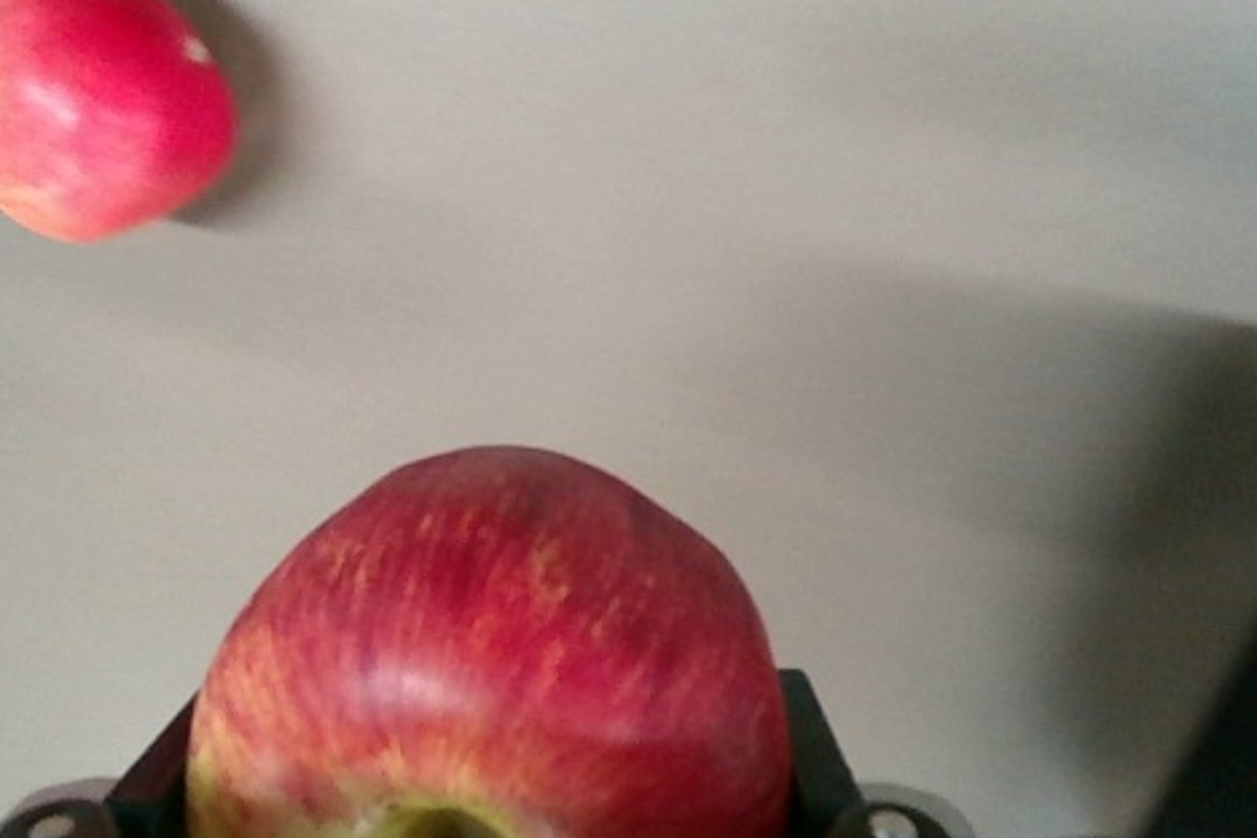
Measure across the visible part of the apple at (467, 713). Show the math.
Real size ≈ 6.8 cm
Endpoints: (194, 713), (782, 713)
Size in pixels = 782 − 194 = 588 px
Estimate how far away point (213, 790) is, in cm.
11.5
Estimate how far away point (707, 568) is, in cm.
12.2
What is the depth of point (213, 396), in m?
0.385
